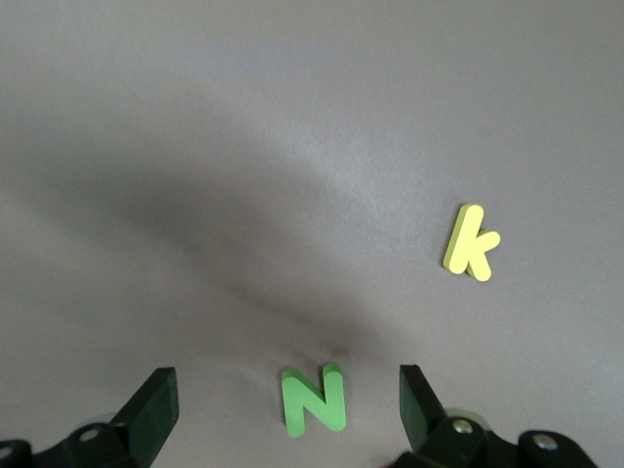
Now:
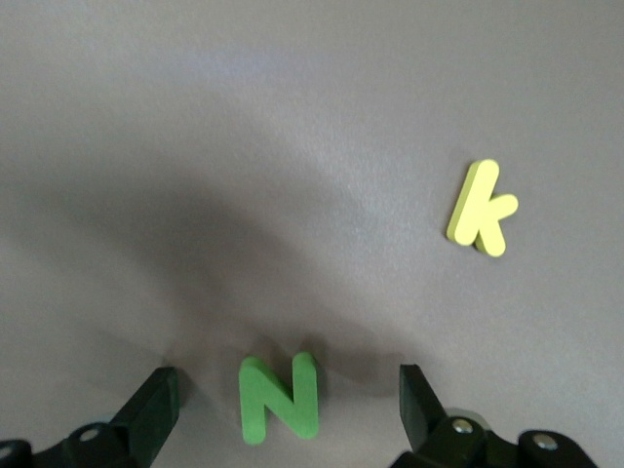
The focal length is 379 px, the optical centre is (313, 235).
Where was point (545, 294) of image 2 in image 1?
[527, 307]
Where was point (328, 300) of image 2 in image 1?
[349, 321]
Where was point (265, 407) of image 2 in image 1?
[304, 407]
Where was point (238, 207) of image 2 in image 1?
[275, 251]
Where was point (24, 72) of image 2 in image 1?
[106, 158]
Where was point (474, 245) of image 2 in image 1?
[466, 272]
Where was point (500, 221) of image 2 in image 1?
[486, 253]
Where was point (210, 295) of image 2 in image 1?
[255, 322]
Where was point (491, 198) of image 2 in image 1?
[478, 235]
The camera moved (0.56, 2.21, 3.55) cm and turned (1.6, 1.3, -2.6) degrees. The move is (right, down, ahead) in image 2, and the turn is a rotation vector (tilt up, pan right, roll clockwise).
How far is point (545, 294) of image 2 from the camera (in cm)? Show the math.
Same point in image 1: (527, 307)
Lens distortion: small
Corrected for the turn = (527, 307) rotated by (-1.6, -1.3, 2.6) degrees = (513, 326)
Disparity in x = 513 - 545 = -32 px
Pixels from centre = 513 - 313 = 200 px
Depth = (focal length * move right - pixels from centre * move ahead) / disparity = (379 * 0.56 - 200 * 3.55) / (-32) = (212.24 - 710) / (-32) = -497.76 / (-32) = 15.6 cm
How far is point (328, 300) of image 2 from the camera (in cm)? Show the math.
Same point in image 1: (349, 321)
Lens distortion: small
Corrected for the turn = (349, 321) rotated by (-1.6, -1.3, 2.6) degrees = (336, 333)
Disparity in y = 333 - 300 = 33 px
Pixels from centre = 333 - 235 = 98 px
Depth = (focal length * move down - pixels from centre * move ahead) / disparity = (379 * 2.21 - 98 * 3.55) / 33 = (837.59 - 347.9) / 33 = 489.69 / 33 = 14.8 cm
